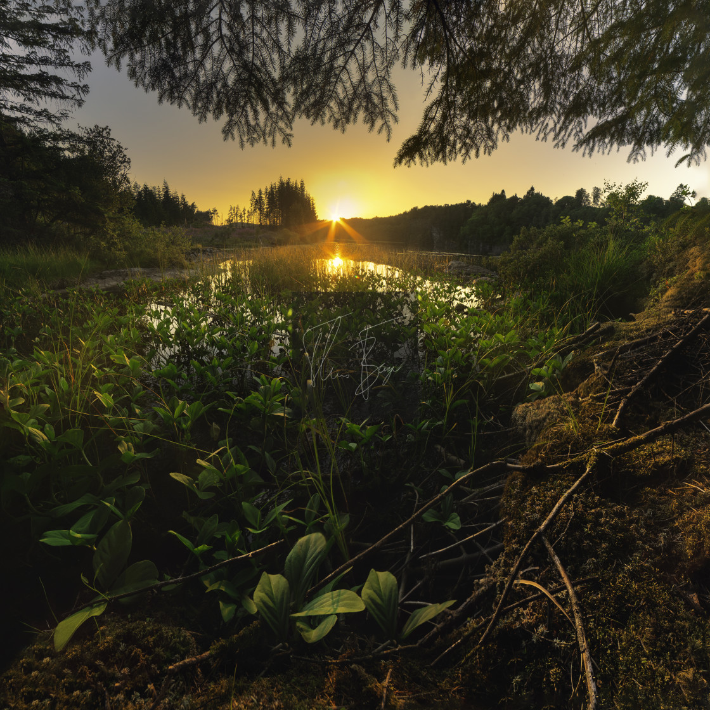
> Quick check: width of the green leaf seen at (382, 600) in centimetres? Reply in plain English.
The breadth of the green leaf seen at (382, 600) is about 5.4 centimeters.
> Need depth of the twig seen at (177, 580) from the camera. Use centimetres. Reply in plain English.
The twig seen at (177, 580) lies at roughly 59.7 centimeters from the camera.
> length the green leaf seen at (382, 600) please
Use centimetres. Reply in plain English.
Taking its longest dimension, the green leaf seen at (382, 600) measures about 11.1 centimeters.
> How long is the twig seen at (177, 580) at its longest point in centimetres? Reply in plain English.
At full length, the twig seen at (177, 580) measures close to 35.6 centimeters.
